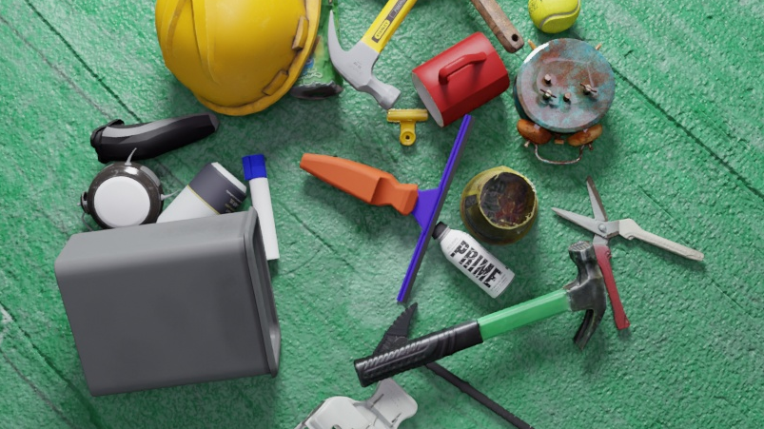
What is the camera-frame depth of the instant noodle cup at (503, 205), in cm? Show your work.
Edges: (500, 165), (500, 245)
Physical span parallel to the image plane: about 9.7 cm
Span in the image = 245 - 165 = 80 px
Focal length: about 870 px
Distance from the camera = focal length * physical span / span in the image = 870 * 9.7 / 80 = 105.5 cm
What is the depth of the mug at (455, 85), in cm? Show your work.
Edges: (422, 101), (499, 55)
Physical span parallel to the image plane: about 11.0 cm
Span in the image = sqrt((499 - 422)^2 + (101 - 55)^2) = 90 px
Distance from the camera = focal length * physical span / span in the image = 870 * 11.0 / 90 = 106.3 cm
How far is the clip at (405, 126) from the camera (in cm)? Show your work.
Edges: (386, 117), (428, 117)
Physical span parallel to the image plane: about 5.4 cm
Span in the image = 428 - 386 = 42 px
Distance from the camera = focal length * physical span / span in the image = 870 * 5.4 / 42 = 111.9 cm
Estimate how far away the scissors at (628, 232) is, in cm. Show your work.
Edges: (553, 208), (703, 259)
Physical span parallel to the image plane: about 20.1 cm
Span in the image = sqrt((703 - 553)^2 + (259 - 208)^2) = 158 px
Distance from the camera = focal length * physical span / span in the image = 870 * 20.1 / 158 = 110.7 cm
